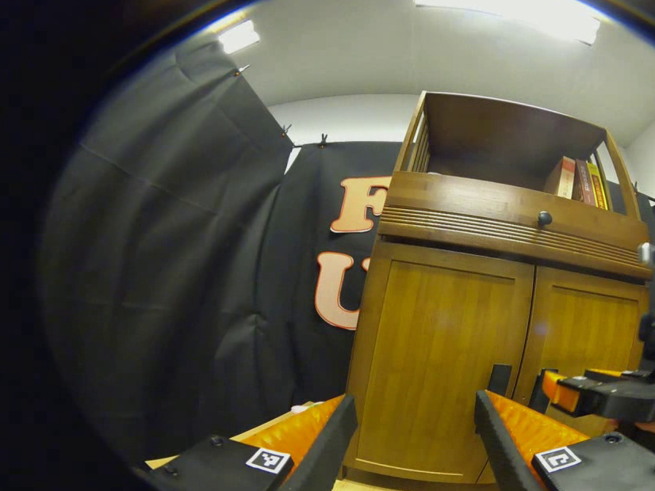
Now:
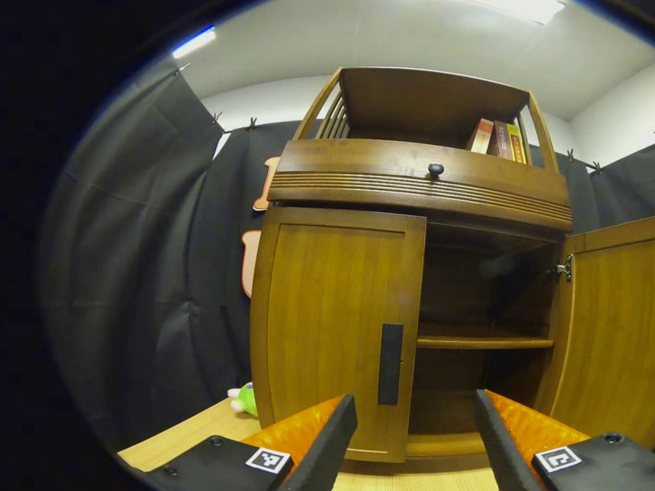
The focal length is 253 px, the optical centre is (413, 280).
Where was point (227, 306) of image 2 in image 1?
[294, 322]
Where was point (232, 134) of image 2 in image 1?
[303, 149]
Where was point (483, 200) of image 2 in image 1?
[583, 251]
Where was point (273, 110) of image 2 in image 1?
[341, 127]
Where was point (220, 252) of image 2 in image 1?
[291, 268]
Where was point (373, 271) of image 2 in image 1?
[485, 314]
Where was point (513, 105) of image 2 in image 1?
[591, 142]
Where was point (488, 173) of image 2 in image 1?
[586, 223]
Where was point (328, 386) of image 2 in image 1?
[425, 418]
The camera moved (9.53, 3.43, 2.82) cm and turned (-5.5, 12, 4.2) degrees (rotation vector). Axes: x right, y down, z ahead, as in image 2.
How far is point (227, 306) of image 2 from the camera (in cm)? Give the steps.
Same point in image 1: (294, 322)
Lens distortion: too large to triangulate
Depth ≈ 87.8 cm
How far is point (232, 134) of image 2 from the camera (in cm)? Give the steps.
Same point in image 1: (303, 149)
Lens distortion: too large to triangulate
Depth ≈ 86.8 cm
